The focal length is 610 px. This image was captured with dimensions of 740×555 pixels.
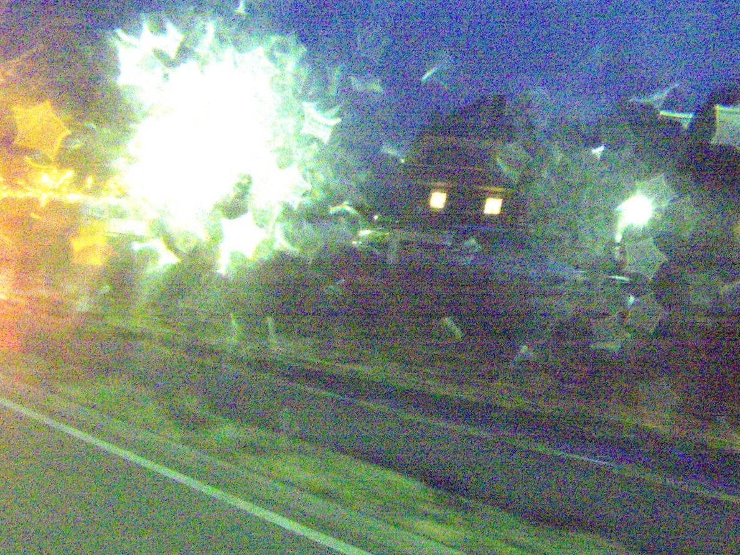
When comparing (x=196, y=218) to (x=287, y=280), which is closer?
(x=287, y=280)

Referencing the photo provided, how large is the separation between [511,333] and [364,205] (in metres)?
7.33

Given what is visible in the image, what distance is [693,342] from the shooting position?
10.8m

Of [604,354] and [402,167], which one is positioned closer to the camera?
[604,354]

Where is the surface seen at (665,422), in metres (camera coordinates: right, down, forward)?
(5.36, 2.53, 10.69)

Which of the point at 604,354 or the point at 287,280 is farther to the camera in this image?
the point at 287,280

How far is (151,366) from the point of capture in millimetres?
8976

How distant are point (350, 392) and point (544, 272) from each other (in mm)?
7247

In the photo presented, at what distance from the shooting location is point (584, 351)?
11.4 m

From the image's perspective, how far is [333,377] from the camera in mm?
12894

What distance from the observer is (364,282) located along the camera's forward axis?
13200mm

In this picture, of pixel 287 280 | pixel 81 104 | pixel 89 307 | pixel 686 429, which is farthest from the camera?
pixel 89 307

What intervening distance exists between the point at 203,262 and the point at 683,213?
25.3m

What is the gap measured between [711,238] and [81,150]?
2835 cm

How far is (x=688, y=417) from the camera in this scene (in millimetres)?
10595

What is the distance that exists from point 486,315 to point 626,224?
37.2 m

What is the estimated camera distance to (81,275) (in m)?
12.7

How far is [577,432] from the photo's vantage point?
965 centimetres

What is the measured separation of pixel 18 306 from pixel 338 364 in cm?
836

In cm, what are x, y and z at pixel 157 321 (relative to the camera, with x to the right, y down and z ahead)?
(-489, 101, 1465)

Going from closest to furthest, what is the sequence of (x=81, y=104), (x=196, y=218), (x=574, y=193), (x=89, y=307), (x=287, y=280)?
(x=81, y=104), (x=287, y=280), (x=89, y=307), (x=196, y=218), (x=574, y=193)

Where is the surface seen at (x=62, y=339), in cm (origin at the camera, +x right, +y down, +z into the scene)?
(-506, 99, 1063)

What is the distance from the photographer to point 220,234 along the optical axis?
55.9 feet
